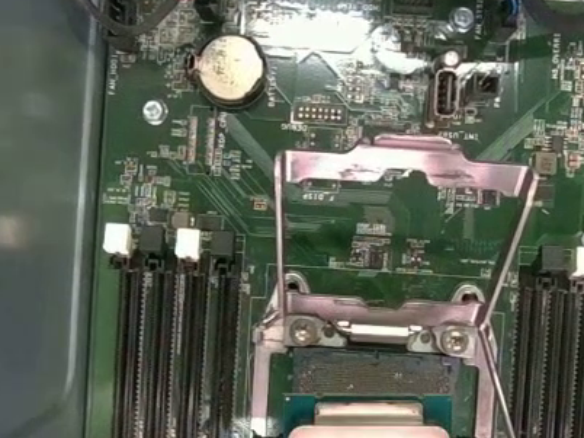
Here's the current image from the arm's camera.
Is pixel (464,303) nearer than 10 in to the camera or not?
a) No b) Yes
b
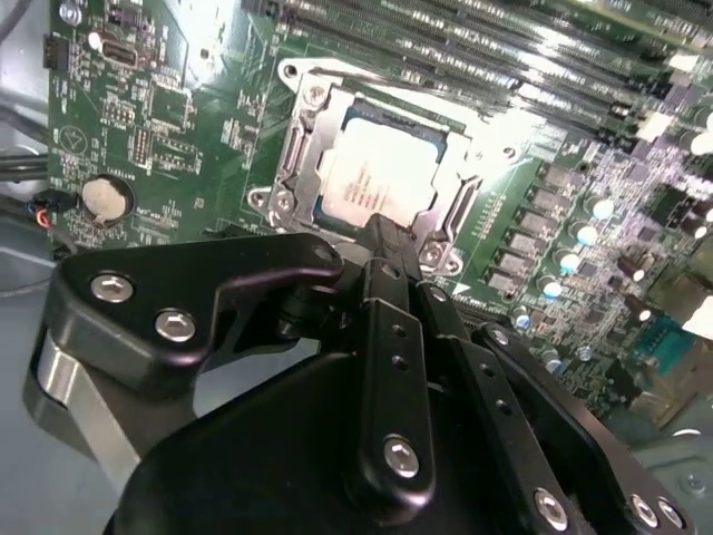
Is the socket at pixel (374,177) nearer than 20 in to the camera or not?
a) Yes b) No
a
